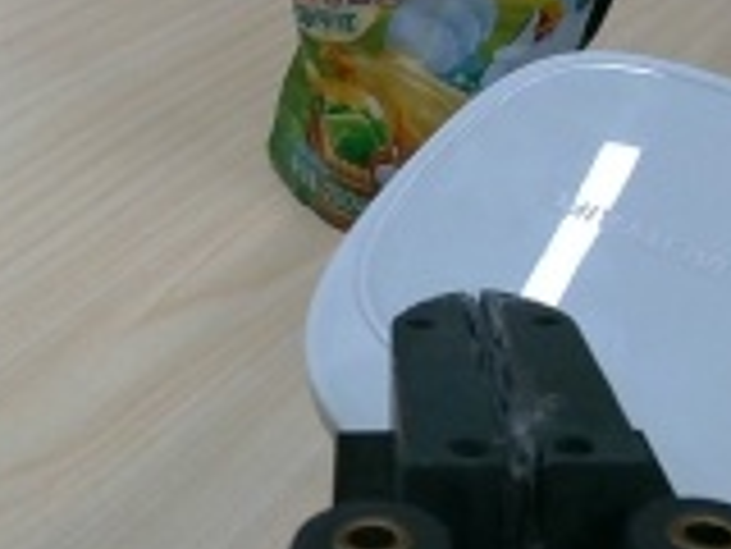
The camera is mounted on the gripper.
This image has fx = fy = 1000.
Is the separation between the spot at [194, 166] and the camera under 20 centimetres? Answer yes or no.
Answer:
No.
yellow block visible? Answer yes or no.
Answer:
No.
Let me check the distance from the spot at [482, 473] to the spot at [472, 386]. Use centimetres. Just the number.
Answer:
1.4
